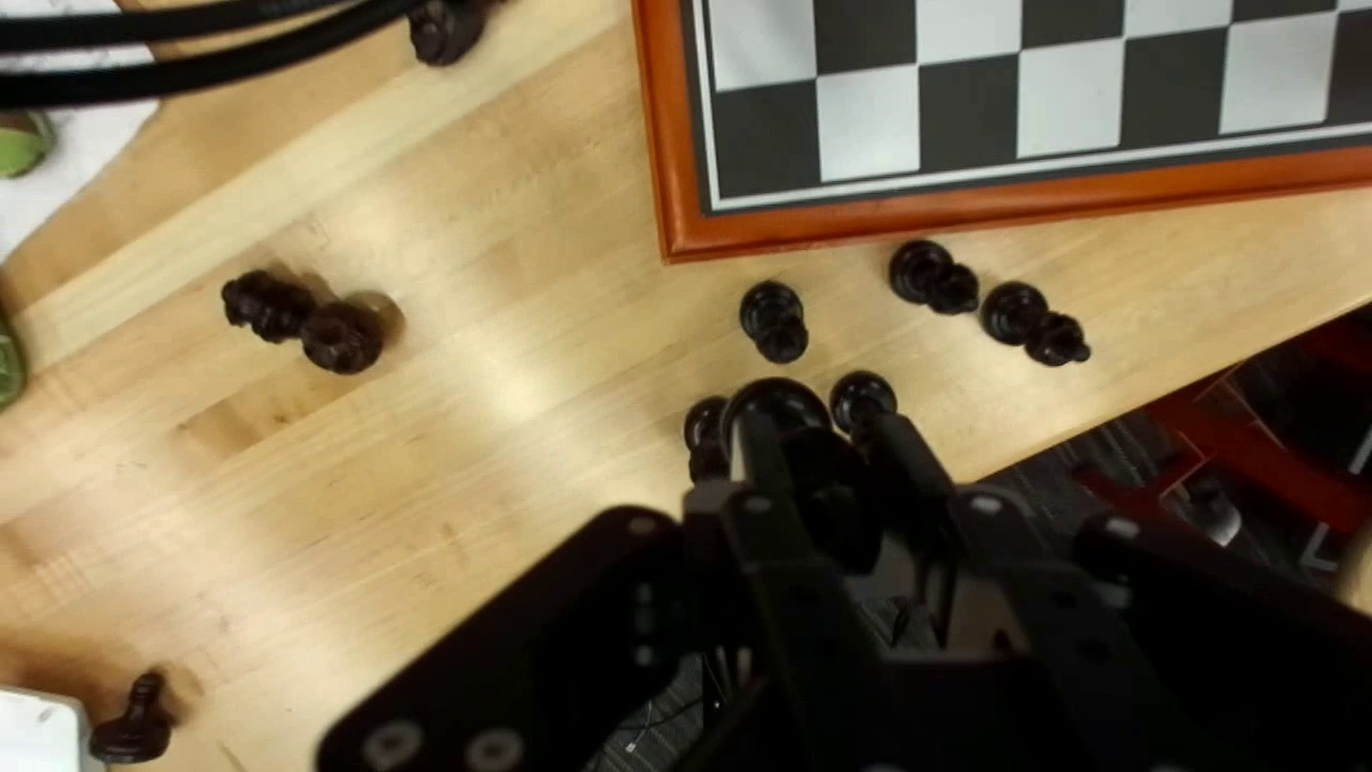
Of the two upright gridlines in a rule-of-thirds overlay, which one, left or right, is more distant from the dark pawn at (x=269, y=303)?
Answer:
right
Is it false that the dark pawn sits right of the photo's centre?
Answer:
yes
